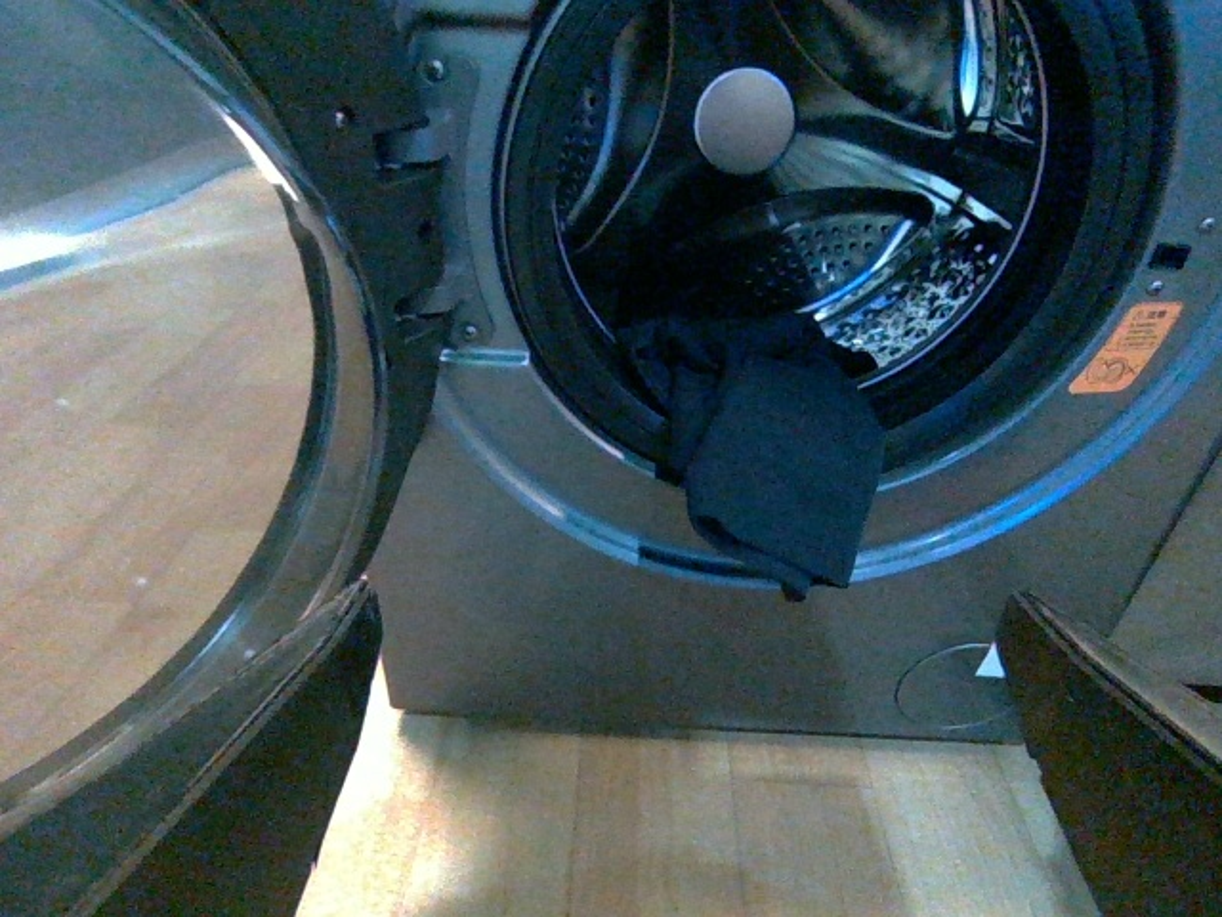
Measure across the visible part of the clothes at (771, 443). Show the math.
Real size ≈ 14.7 cm
Opposite edges: (682, 477), (870, 407)
Size in the image = √((870 − 682)² + (477 − 407)²) = 201 px
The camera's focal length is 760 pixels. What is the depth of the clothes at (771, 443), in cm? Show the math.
Depth = focal length × real size ÷ size in the image = 760 × 14.7 ÷ 201 = 55.6 cm
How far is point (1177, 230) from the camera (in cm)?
42.4
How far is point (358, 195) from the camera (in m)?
0.33
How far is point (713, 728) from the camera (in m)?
0.69
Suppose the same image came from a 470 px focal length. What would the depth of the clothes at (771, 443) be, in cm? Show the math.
Depth = focal length × real size ÷ size in the image = 470 × 14.7 ÷ 201 = 34.4 cm
